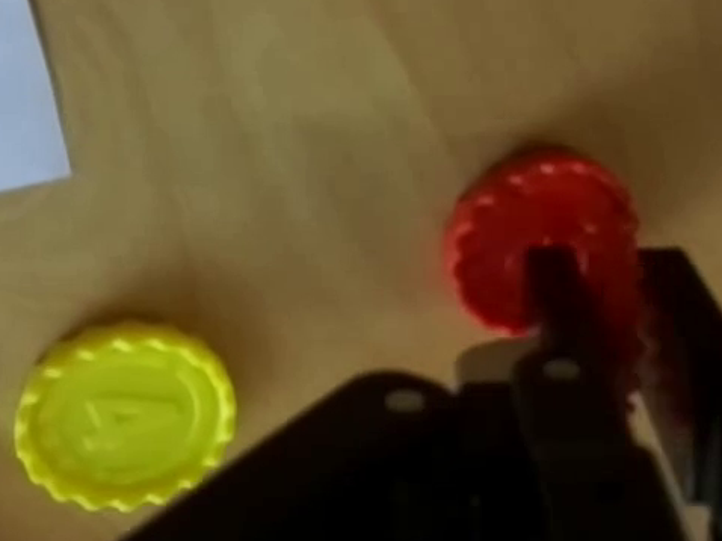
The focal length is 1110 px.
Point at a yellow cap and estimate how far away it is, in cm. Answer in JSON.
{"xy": [123, 431], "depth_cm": 16.4}
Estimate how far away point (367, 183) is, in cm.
16.1
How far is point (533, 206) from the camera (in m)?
0.164
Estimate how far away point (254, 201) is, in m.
0.157
